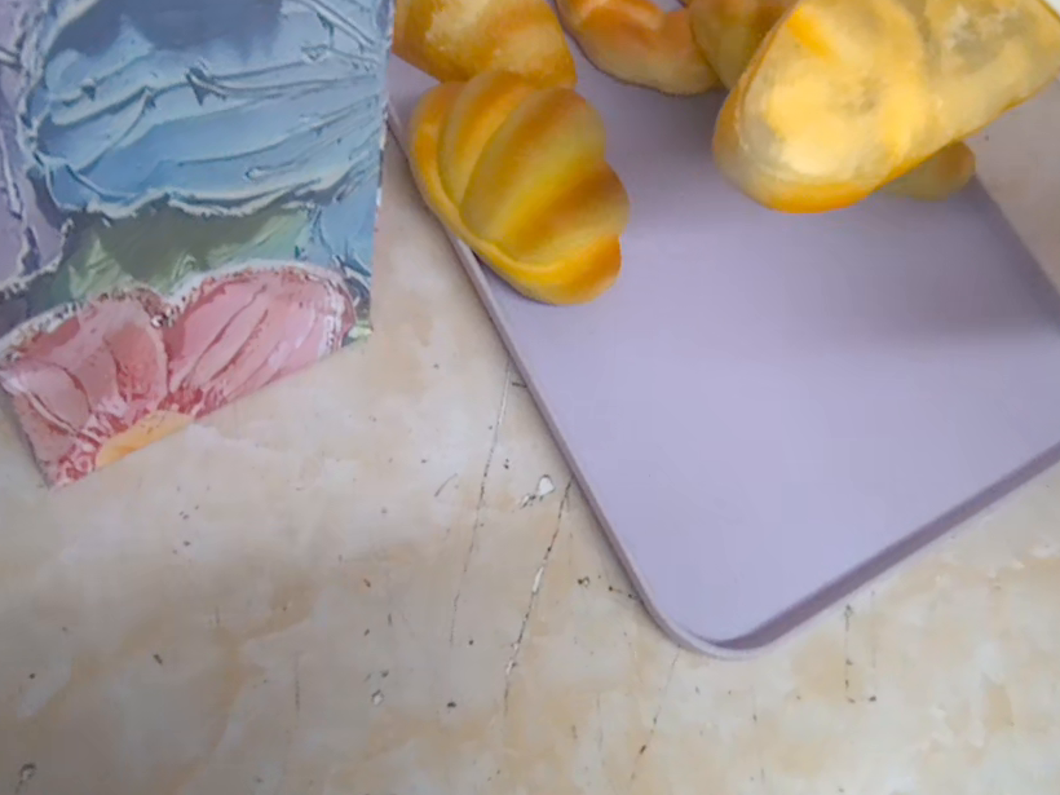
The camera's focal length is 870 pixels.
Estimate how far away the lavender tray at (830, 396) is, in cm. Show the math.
Physical span ~ 23.6 cm
Opposite edges: (613, 79), (917, 549)
Span in the image = sqrt((917 - 613)**2 + (549 - 79)**2) = 560 px
Distance = focal length * physical span / span in the image = 870 * 23.6 / 560 = 36.7 cm
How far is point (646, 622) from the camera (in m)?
0.304
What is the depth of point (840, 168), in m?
0.223
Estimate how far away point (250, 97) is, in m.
0.186
